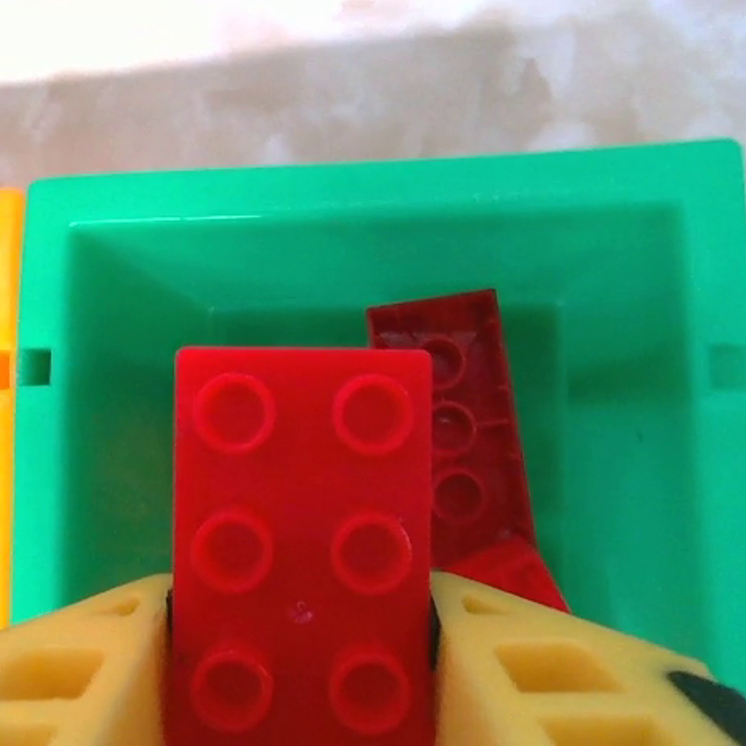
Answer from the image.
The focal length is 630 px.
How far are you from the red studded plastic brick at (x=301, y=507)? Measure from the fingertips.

24 millimeters

